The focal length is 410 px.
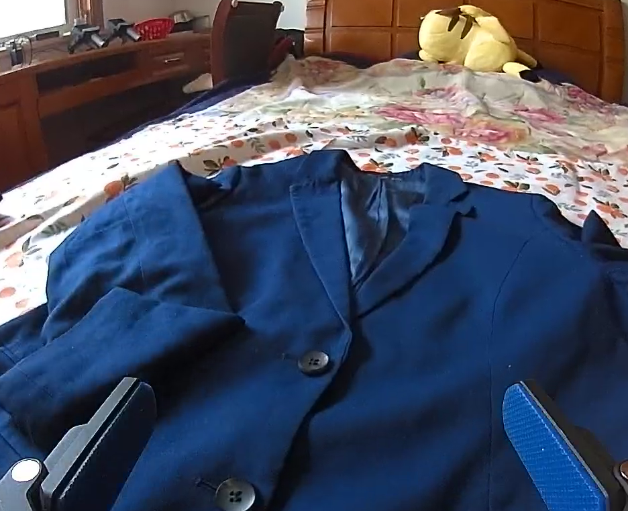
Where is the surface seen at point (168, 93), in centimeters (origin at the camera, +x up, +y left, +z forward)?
(69.5, 62.8, 161.4)

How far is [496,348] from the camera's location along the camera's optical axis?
0.245m

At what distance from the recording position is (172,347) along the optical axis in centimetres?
24.3

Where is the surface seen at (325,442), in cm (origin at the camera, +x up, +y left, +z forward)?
(-9.4, -0.5, 19.4)

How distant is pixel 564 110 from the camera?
41.70 inches

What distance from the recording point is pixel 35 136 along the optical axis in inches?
40.85

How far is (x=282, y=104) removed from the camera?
3.423 feet

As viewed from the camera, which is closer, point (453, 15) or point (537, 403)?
point (537, 403)

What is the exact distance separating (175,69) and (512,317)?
173.4cm

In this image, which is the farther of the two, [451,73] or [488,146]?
[451,73]

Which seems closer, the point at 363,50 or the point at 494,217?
the point at 494,217

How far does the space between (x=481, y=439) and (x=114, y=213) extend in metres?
0.386

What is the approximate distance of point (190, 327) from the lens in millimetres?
261

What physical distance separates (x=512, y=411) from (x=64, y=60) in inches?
58.52

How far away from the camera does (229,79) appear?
1.268 metres

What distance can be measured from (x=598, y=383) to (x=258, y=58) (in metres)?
1.531

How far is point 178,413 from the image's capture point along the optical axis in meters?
0.211
